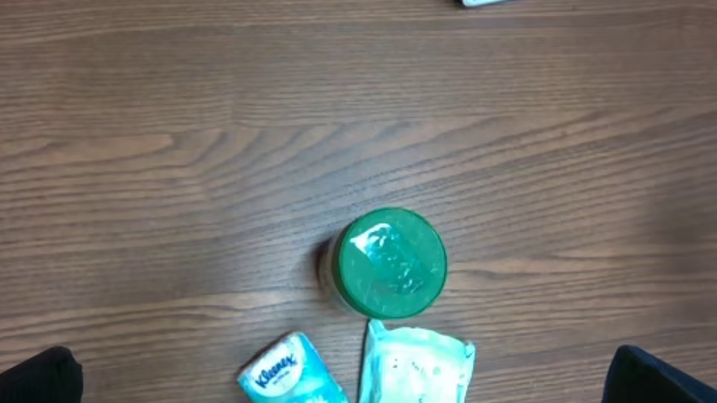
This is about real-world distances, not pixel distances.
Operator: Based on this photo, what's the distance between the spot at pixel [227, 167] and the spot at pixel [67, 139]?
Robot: Approx. 11.6 cm
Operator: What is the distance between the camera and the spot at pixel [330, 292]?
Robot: Approx. 31.8 cm
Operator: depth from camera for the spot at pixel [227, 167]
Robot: Approx. 35.1 cm
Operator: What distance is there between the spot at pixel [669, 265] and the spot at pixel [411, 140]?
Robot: Approx. 24.3 cm
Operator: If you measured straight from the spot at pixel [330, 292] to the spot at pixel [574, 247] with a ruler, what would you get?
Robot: Approx. 21.1 cm
